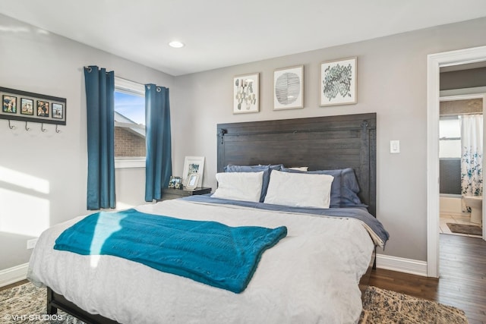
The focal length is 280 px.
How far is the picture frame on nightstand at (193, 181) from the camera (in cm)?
405.5
